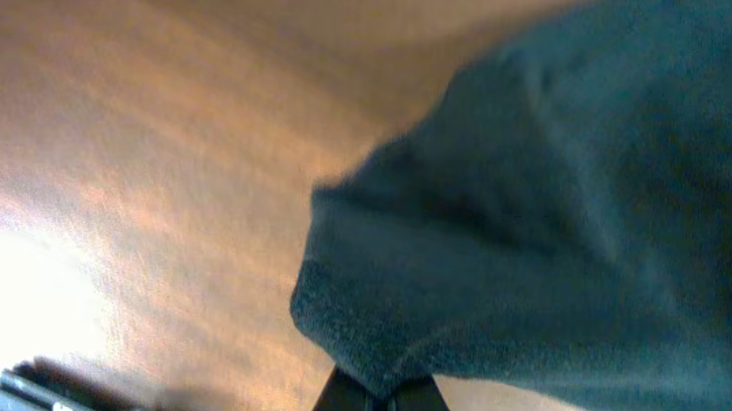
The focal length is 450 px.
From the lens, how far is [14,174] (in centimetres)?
39.1

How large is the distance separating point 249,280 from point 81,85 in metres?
0.23

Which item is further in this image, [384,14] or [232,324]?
[384,14]

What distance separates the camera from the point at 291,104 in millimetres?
416

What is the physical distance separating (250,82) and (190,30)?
0.248 ft

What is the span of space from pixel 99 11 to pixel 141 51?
0.06m

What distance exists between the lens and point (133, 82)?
0.41m

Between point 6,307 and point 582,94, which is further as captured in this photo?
point 582,94

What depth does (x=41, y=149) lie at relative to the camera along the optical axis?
395 millimetres

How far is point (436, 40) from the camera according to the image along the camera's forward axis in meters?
0.43

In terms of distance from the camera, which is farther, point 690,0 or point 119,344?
point 690,0

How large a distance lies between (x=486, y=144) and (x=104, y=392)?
392 mm

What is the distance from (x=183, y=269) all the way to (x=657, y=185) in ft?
1.45

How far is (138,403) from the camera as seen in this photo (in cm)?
37.5

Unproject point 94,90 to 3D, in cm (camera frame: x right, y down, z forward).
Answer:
(-24.4, -10.4, 40.5)

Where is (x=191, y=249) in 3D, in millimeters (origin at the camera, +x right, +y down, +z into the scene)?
(-151, 38, 393)

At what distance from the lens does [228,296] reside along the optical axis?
39.1 cm

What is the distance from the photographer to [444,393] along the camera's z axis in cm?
39.4

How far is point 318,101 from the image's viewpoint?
0.42 metres

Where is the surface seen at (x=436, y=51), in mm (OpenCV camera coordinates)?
(70, -153, 433)
